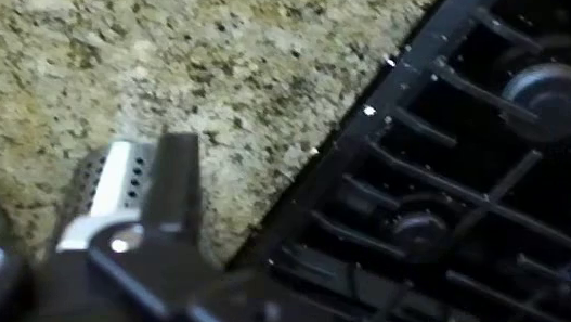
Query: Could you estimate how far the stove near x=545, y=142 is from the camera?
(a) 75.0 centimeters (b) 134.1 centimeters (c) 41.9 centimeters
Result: a
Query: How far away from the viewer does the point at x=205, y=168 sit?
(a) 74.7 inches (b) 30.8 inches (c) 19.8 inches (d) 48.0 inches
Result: b
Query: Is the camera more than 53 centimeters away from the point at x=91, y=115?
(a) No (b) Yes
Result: b
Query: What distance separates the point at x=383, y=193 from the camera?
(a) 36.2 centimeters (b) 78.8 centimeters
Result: b
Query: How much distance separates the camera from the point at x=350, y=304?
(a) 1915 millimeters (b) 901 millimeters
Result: b
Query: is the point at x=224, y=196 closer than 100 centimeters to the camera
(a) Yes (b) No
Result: a
